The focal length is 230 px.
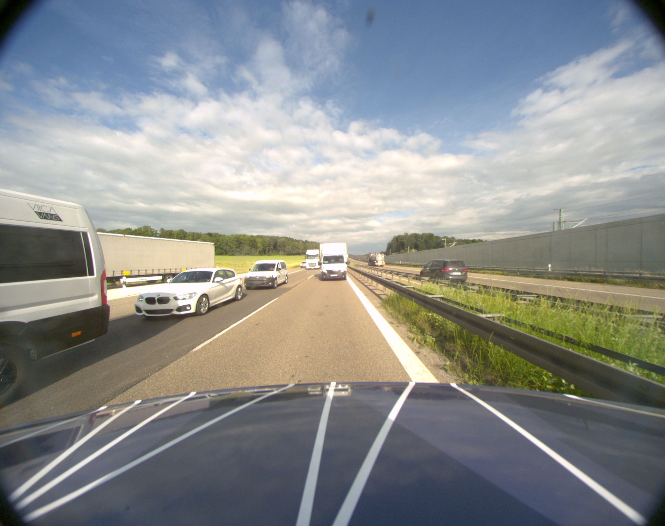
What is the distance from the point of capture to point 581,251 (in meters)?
23.7

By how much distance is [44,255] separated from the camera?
348 centimetres

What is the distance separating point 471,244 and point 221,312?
45179 mm

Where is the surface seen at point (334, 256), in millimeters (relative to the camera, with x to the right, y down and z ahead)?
(75, -739, 19161)

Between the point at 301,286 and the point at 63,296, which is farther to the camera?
the point at 301,286

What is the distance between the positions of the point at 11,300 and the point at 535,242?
129 feet

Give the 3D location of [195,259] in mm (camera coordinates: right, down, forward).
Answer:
(-14218, -590, 24075)

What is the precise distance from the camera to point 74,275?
3.41 metres

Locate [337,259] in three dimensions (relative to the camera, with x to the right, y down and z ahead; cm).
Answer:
(30, -53, 2044)

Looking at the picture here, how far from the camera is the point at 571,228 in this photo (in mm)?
24539

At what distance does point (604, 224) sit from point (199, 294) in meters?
32.8

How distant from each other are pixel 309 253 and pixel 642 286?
131ft

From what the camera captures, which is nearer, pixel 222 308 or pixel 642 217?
pixel 222 308

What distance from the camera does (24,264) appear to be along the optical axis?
3.47m

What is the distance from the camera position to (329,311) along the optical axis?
775cm

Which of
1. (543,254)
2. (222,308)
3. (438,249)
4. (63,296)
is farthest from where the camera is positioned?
(438,249)

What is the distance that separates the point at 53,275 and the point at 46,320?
1.88ft

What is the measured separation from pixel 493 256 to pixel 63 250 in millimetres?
44540

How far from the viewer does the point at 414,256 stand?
68.5m

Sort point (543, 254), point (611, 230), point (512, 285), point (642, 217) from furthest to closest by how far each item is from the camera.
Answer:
point (543, 254)
point (611, 230)
point (642, 217)
point (512, 285)

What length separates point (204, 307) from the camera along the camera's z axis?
716 centimetres

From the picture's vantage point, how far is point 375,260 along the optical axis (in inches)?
2488
